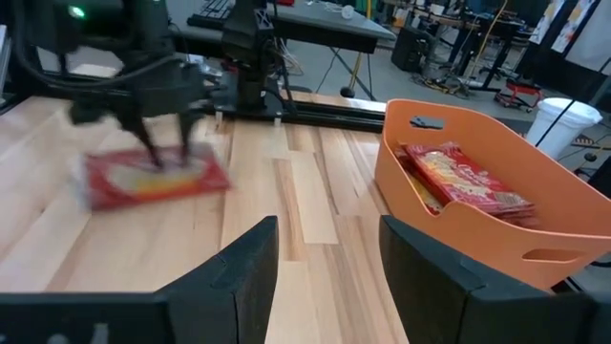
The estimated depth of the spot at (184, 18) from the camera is 0.840 m.
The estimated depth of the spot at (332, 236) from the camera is 0.371 m.
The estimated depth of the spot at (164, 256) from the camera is 0.304 m.
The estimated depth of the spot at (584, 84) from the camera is 3.698 m.
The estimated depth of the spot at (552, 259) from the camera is 0.292 m.
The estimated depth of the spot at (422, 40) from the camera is 4.283 m.
